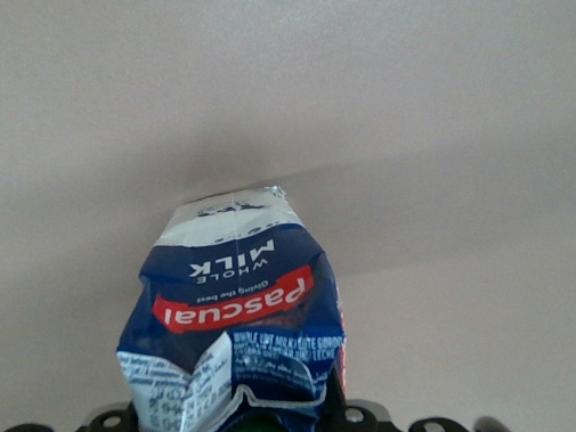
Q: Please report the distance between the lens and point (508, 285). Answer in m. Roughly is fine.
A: 0.32
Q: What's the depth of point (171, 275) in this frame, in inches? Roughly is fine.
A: 6
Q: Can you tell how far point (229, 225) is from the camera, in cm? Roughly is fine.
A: 19
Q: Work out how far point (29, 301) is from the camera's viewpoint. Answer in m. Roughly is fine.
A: 0.30
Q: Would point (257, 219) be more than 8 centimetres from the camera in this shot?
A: yep
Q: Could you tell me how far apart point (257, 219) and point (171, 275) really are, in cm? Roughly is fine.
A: 5
